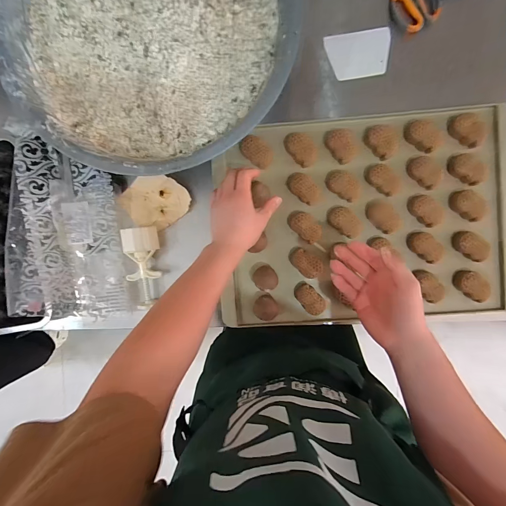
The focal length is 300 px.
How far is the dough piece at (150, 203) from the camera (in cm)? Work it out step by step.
Opposite edges: (118, 201), (191, 201)
Actual size ≈ 15.2 cm
Size in the image = 191 - 118 = 73 px
Depth = focal length · actual size / size in the image = 300 · 15.2 / 73 = 62.5 cm
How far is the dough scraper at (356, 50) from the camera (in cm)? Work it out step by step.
Opposite edges: (324, 49), (390, 38)
Actual size ≈ 13.4 cm
Size in the image = √((390 - 324)² + (49 - 38)²) = 67 px
Depth = focal length · actual size / size in the image = 300 · 13.4 / 67 = 60.0 cm
